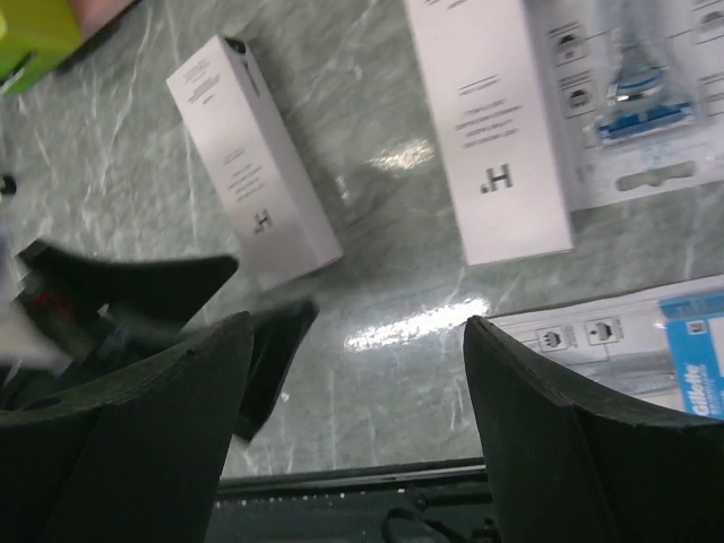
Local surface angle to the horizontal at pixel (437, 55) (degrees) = 4
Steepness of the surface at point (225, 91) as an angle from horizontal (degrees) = 2
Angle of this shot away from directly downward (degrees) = 29
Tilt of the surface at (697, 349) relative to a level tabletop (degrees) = 2
